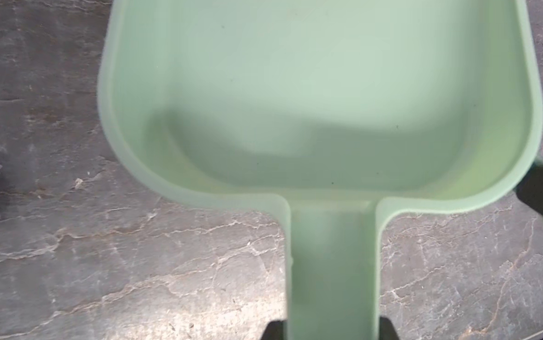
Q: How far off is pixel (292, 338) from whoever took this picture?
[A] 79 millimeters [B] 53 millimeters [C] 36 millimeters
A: [A] 79 millimeters
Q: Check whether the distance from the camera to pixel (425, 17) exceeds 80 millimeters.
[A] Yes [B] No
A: [A] Yes
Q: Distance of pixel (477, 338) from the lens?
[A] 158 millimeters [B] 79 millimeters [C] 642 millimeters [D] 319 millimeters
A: [D] 319 millimeters
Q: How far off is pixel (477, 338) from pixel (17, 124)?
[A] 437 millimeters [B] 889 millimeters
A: [A] 437 millimeters
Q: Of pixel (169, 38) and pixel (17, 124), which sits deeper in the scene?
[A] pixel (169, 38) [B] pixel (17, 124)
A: [B] pixel (17, 124)
